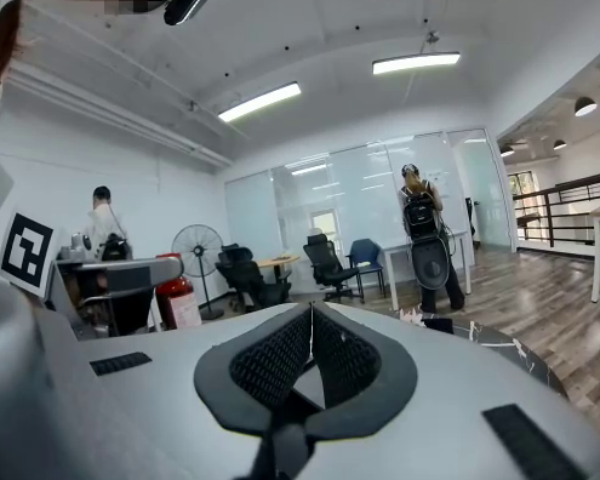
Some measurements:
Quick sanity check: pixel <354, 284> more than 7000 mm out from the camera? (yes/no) no
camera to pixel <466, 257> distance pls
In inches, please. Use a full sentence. The z-distance from the camera to pixel <466, 257> is 64.3 in.
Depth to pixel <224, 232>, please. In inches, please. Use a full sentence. From where the picture was taken, pixel <224, 232> is about 144.1 in away.
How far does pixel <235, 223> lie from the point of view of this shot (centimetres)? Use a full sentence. Pixel <235, 223> sits 362.0 cm from the camera.
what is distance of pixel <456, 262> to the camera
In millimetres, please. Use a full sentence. Pixel <456, 262> has a depth from the camera of 2401 mm.
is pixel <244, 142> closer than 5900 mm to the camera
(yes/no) yes
